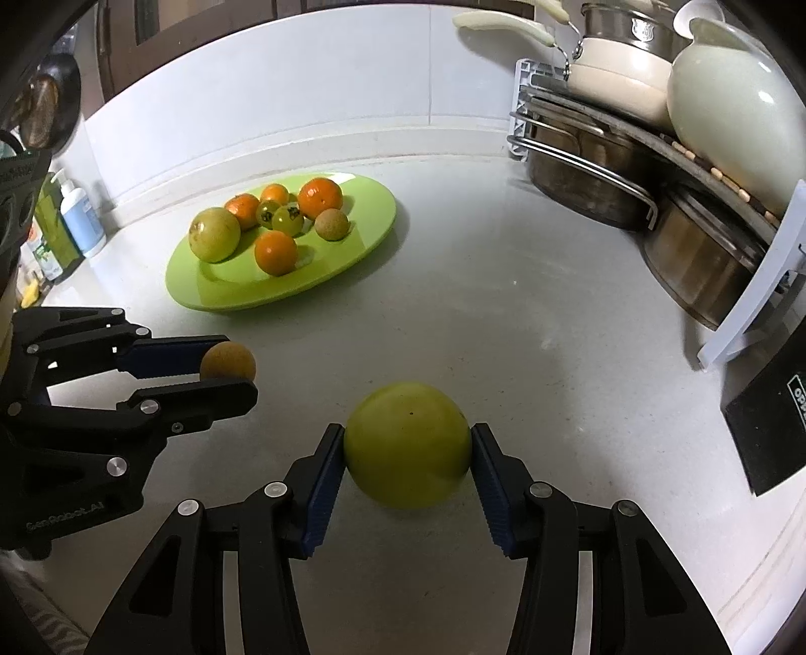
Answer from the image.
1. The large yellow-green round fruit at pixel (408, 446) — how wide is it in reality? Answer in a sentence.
The span of the large yellow-green round fruit at pixel (408, 446) from edge to edge is 4.5 cm.
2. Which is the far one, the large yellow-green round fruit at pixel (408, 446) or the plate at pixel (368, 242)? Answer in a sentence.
Out of the large yellow-green round fruit at pixel (408, 446) and the plate at pixel (368, 242), the one further from the camera is the plate.
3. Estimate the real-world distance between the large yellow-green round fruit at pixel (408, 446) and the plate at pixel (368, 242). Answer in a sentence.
The real-world distance between the large yellow-green round fruit at pixel (408, 446) and the plate at pixel (368, 242) is approximately 16.1 cm.
